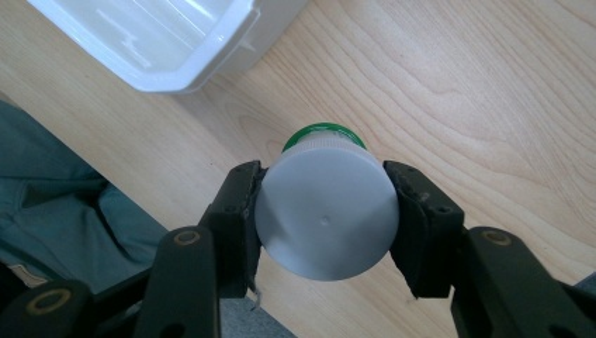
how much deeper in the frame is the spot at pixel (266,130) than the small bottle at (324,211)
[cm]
16.5
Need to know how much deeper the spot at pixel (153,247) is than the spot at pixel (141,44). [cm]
15.6
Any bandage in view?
no
